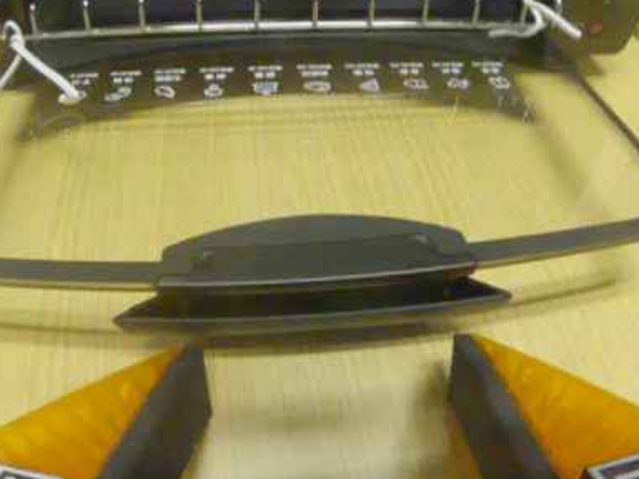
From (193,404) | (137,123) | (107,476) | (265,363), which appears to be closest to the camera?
(107,476)

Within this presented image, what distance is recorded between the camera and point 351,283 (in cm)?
14.7

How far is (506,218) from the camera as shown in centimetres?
21.2

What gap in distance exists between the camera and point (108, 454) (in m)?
0.100

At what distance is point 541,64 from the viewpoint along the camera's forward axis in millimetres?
260

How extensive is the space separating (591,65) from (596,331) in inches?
7.85

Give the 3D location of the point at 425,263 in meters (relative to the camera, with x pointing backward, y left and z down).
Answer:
(-0.151, -0.030, 0.009)

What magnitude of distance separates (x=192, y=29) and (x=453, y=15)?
13.0 cm

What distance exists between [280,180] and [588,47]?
0.636 feet

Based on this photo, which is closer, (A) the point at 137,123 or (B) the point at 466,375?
(B) the point at 466,375

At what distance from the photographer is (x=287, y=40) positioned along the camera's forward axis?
228 millimetres

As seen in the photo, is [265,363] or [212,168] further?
[212,168]

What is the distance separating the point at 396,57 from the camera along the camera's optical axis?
0.238m

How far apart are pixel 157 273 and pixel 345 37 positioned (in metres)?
0.155

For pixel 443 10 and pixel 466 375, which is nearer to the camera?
pixel 466 375

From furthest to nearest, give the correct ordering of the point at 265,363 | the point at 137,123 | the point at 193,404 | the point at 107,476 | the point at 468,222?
the point at 137,123 → the point at 468,222 → the point at 265,363 → the point at 193,404 → the point at 107,476

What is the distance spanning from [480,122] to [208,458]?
8.11 inches

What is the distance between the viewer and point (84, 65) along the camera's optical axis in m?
0.206

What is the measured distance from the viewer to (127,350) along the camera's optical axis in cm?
17.3

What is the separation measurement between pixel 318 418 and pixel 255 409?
20mm

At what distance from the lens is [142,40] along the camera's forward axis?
209 mm

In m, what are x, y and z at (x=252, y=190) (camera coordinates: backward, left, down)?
(-0.219, 0.028, -0.023)

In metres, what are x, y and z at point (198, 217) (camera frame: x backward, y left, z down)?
(-0.209, 0.048, -0.009)
